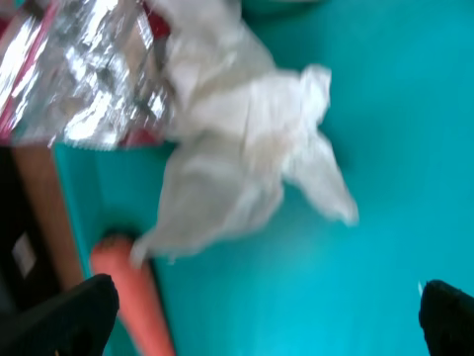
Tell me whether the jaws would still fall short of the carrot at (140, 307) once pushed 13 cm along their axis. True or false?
False.

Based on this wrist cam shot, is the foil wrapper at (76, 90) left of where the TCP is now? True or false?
True.

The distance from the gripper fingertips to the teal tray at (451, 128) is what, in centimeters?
About 14.2 cm.

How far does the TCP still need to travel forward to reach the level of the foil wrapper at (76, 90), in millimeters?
Around 76 mm to go.

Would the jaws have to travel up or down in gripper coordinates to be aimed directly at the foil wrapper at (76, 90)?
Move up.

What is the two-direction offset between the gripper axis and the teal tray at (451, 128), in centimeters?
You'd move 10.0 cm right and 2.0 cm up.

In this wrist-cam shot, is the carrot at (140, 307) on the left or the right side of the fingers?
Left, no doubt.

